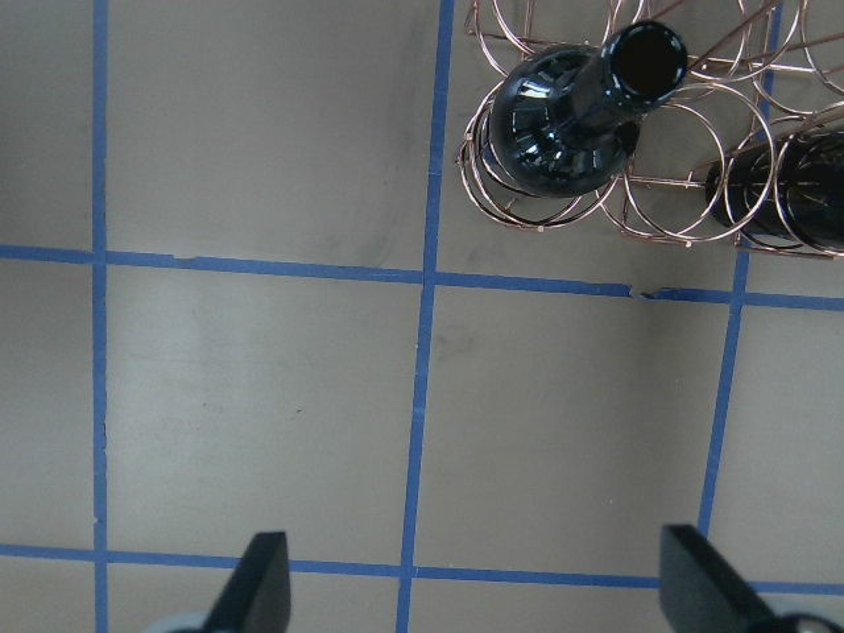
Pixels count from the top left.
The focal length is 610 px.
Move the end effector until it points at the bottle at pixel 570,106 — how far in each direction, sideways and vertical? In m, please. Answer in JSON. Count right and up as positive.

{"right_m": 0.047, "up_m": 0.136}

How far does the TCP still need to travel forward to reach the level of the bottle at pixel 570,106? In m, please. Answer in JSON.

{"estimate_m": 0.100}

